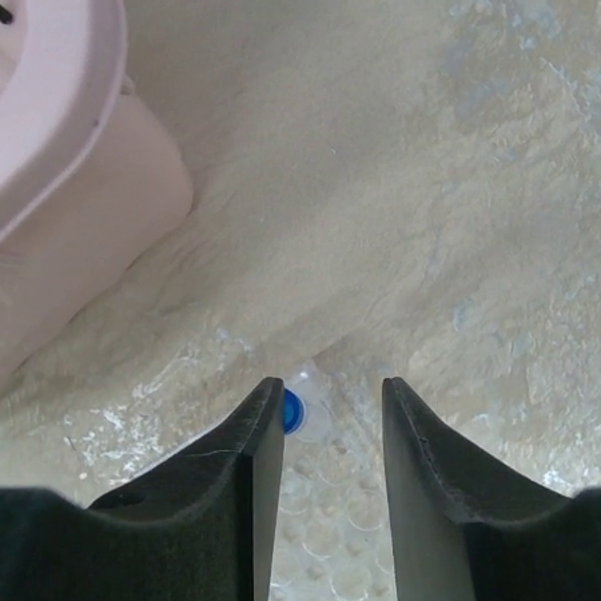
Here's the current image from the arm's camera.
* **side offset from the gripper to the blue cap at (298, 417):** Left: 1.5 cm.
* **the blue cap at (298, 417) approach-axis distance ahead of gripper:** 3.9 cm.
